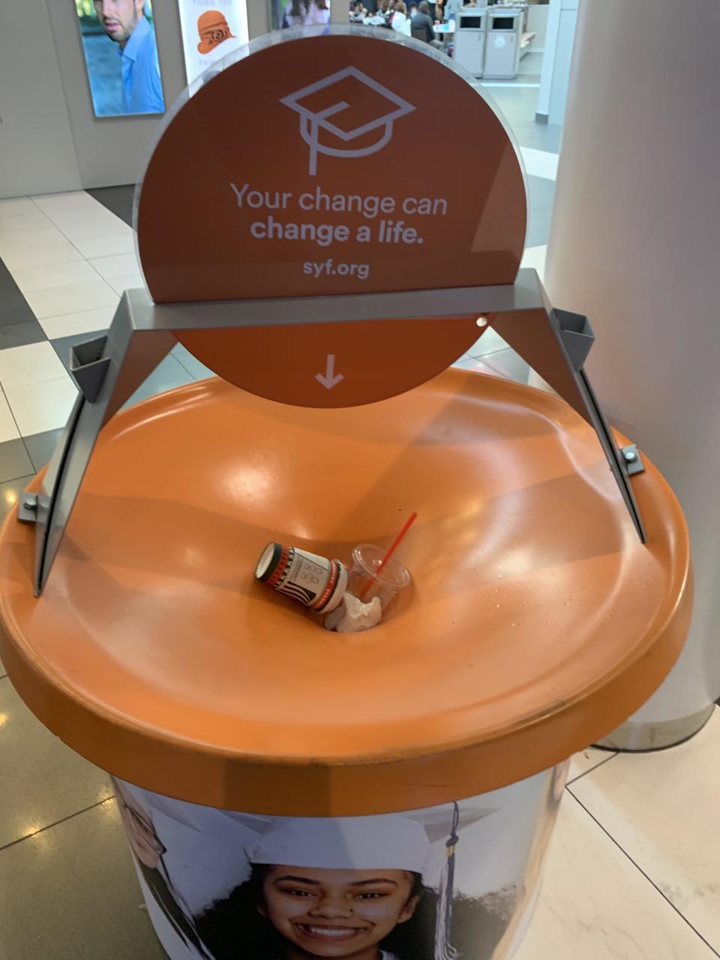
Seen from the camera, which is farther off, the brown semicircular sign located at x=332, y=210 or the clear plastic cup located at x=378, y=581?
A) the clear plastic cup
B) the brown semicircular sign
A
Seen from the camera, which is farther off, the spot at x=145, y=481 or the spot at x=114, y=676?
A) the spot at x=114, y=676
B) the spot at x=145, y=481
B
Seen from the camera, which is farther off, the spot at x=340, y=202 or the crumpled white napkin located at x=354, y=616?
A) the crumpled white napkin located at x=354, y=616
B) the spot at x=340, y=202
A
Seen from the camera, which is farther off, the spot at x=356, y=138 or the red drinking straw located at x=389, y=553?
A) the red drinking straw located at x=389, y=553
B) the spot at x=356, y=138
A
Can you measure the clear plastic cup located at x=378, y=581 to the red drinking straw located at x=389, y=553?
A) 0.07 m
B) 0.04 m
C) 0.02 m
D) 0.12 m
B
